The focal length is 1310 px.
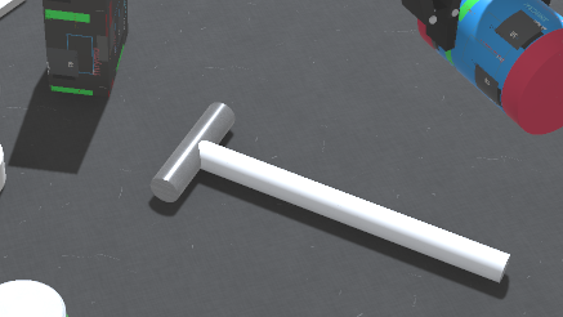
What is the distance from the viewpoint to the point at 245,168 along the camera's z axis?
112.4 centimetres

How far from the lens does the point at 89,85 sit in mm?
1203

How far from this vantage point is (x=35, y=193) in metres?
1.117

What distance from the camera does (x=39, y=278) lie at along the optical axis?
1.049 m

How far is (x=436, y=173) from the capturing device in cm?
117.0

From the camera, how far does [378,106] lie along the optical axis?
1.229 m

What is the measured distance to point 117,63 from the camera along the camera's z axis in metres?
1.237

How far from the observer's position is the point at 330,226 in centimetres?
111.4
